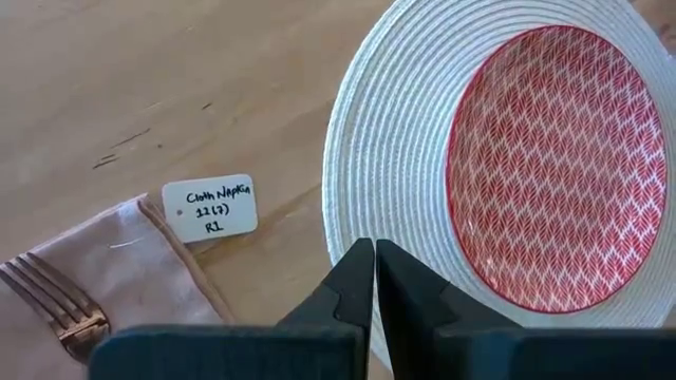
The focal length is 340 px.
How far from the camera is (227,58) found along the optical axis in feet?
0.669

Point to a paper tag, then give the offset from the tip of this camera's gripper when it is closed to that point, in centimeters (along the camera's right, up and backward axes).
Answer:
(209, 207), offset (-8.8, 1.1, -9.5)

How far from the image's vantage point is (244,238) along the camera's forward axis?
0.692 feet

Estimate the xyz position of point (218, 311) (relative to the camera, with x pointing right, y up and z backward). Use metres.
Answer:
(-0.074, -0.072, -0.207)

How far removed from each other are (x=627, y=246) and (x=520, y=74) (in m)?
0.171

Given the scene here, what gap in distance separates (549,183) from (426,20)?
0.156 meters

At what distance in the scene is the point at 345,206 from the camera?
228 millimetres

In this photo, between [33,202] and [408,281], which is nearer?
[408,281]

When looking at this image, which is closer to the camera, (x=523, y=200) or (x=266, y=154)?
(x=266, y=154)

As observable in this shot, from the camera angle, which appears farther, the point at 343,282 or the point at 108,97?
the point at 108,97

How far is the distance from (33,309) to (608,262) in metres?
0.396

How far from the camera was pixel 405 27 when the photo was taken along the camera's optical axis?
235 mm

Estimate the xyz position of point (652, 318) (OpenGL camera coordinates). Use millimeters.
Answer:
(292, -117, -317)

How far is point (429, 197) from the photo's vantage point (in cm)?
24.6

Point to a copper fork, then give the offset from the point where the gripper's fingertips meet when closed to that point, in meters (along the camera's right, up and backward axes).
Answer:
(53, 301), offset (-0.165, -0.039, -0.073)

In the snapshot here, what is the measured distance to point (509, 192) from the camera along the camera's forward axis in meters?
0.256

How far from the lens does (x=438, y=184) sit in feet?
0.814

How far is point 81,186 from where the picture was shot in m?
0.186

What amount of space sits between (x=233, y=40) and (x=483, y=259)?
0.731 ft
